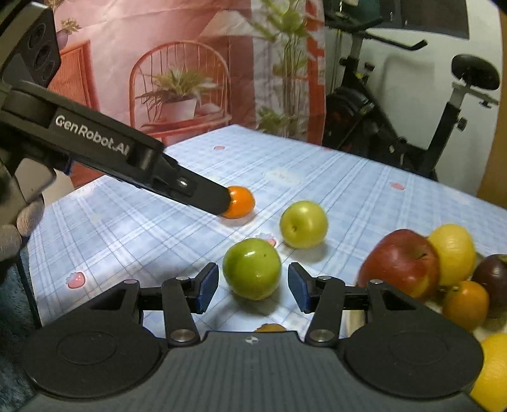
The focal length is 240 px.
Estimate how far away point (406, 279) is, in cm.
11.6
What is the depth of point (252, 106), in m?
0.959
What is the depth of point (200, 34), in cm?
70.6
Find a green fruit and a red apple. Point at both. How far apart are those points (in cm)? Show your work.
Green fruit: at (252, 265), depth ≈ 13.9 cm
Red apple: at (404, 259), depth ≈ 12.2 cm
Difference across the image ≈ 9.4 cm
Depth difference = 13.9 − 12.2 = 1.7 cm
Total distance = √(difference across the image² + depth difference²) = √(9.4² + 1.7²) = 9.6 cm
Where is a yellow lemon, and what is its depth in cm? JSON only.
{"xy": [451, 241], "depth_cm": 13.9}
